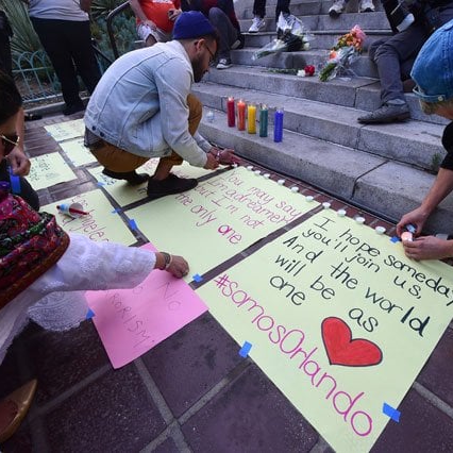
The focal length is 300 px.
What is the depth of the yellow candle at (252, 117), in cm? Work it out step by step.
Endpoints: (252, 104), (251, 134)
Real size ≈ 27.8 cm
Size in pixels = sqrt((252 - 251)^2 + (134 - 104)^2) = 30 px
Distance from the camera = focal length * real size / size in pixels = 300 * 27.8 / 30 = 278.0 cm
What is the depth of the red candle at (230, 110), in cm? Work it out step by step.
Endpoints: (230, 96), (231, 127)
Real size ≈ 30.3 cm
Size in pixels = sqrt((231 - 230)^2 + (127 - 96)^2) = 31 px
Distance from the camera = focal length * real size / size in pixels = 300 * 30.3 / 31 = 293.2 cm
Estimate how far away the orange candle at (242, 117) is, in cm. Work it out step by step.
Endpoints: (241, 99), (242, 131)
Real size ≈ 30.2 cm
Size in pixels = sqrt((242 - 241)^2 + (131 - 99)^2) = 32 px
Distance from the camera = focal length * real size / size in pixels = 300 * 30.2 / 32 = 283.1 cm
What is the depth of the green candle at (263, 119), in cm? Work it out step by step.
Endpoints: (264, 104), (262, 137)
Real size ≈ 29.0 cm
Size in pixels = sqrt((264 - 262)^2 + (137 - 104)^2) = 33 px
Distance from the camera = focal length * real size / size in pixels = 300 * 29.0 / 33 = 263.6 cm
